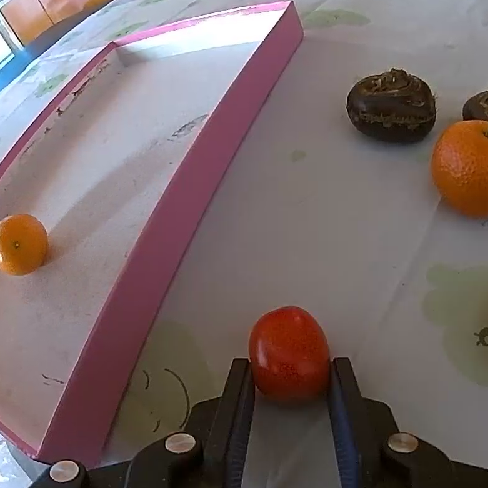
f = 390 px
Q1. Roughly how far is the pink-rimmed white tray located at (122,162) from the red tomato located at (289,351) in the actual scene? Tell me briefly.
A1. Estimated: 17.0 cm.

Q2. What does the red tomato located at (289,351) measure across? Tell me briefly.
A2. 2.4 cm wide.

Q3. camera to the small orange fruit located at (477,162) distance pls
Answer in a sentence.
A3. I'd estimate 12.5 cm.

Q4. The red tomato located at (289,351) is how far from the camera? Tell me briefly.
A4. Roughly 11.4 cm.

Q5. How far is the pink-rimmed white tray from me, looking through this camera? Tell me briefly.
A5. Looks like 21.5 cm.

